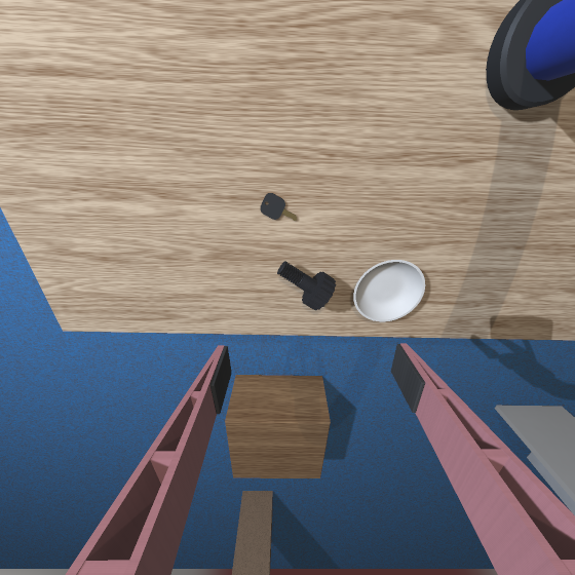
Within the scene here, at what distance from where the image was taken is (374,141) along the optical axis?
25.3 cm

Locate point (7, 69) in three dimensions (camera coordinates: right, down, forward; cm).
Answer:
(-26.3, -20.5, 22.4)

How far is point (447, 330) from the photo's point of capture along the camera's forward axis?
368 millimetres

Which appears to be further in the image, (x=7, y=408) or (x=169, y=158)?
(x=7, y=408)

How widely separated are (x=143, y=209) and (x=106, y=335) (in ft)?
4.450

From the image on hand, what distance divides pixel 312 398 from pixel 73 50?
4.624 feet

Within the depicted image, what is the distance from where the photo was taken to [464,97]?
236mm

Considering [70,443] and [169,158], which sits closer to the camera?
[169,158]

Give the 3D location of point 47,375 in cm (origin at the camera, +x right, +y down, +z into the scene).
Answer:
(-144.8, 53.0, 144.0)

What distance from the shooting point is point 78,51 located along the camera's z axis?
0.219 metres

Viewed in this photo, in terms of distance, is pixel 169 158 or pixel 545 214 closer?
pixel 169 158

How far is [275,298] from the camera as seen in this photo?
340 millimetres

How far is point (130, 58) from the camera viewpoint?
0.725 feet

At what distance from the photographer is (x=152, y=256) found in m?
0.310

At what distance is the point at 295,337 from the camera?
1.320 metres

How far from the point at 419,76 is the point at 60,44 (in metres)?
0.334

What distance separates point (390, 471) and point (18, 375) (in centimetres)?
271.9
